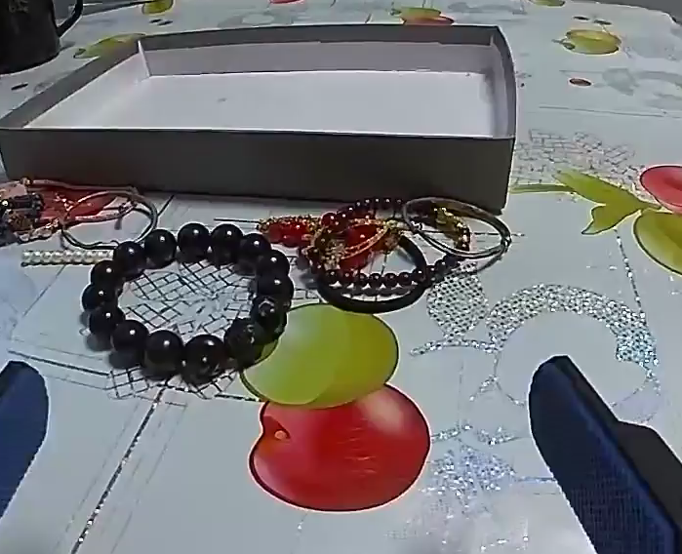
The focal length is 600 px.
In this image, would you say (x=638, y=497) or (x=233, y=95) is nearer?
(x=638, y=497)

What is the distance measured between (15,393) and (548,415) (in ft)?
0.33

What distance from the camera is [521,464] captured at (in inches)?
6.50

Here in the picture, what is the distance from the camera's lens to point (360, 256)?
9.49 inches

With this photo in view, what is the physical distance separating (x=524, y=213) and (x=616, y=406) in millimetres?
118

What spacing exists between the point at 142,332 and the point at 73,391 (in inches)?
1.32

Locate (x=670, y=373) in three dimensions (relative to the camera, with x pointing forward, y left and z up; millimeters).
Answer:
(186, -115, -36)

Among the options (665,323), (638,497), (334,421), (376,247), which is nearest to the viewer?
(638,497)

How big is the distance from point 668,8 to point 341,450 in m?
1.57

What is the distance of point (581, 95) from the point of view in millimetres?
384

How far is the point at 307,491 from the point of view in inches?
6.41

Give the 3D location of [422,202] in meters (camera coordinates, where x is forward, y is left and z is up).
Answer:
(0.266, -0.037, 0.033)

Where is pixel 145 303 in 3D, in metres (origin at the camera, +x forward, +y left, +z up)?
(0.233, 0.078, -0.012)

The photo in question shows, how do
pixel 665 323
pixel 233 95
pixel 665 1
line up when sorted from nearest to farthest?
1. pixel 665 323
2. pixel 233 95
3. pixel 665 1

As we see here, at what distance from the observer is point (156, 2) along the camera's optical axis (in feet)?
2.31

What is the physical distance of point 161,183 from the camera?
0.985 ft

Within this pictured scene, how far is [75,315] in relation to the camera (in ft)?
0.75

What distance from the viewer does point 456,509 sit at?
0.15m

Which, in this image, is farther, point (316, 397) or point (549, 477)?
point (316, 397)

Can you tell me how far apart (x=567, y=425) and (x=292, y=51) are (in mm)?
391

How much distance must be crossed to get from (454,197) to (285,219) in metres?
0.08

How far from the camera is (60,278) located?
0.25m
